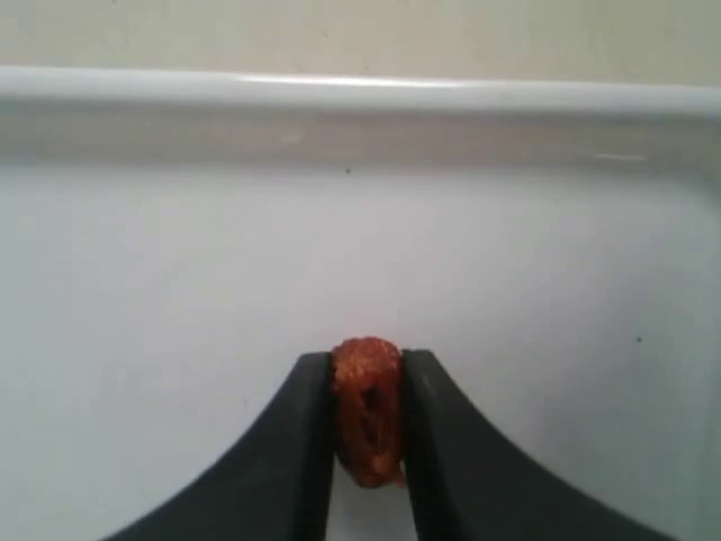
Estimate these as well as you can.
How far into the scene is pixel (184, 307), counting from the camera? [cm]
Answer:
The camera depth at pixel (184, 307) is 12.9 centimetres.
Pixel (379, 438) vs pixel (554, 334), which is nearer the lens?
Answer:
Comparing pixel (379, 438) and pixel (554, 334), the smaller distance from the camera belongs to pixel (379, 438).
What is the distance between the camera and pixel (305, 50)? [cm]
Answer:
The depth of pixel (305, 50) is 12.7 centimetres.
